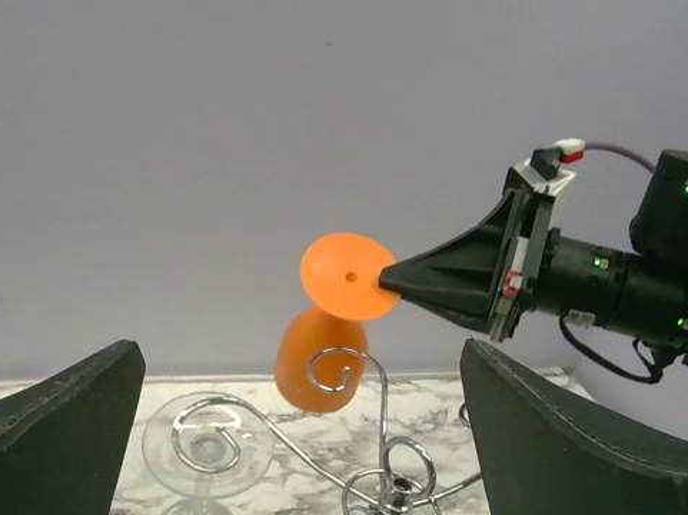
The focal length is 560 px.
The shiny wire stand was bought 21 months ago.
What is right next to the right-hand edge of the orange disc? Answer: The pointed black tip of a robot gripper is next to the disc.
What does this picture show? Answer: A black robot arm holds an orange stemmed item by its round base near a curly metal rack, with a clear glass-like item on the left and a marble-look surface behind.
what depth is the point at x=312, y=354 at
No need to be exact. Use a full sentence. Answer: The point at x=312, y=354 lies at roughly 432 mm from the camera.
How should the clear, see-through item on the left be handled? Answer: Gently, without squeezing hard
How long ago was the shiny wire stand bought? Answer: 21 months ago
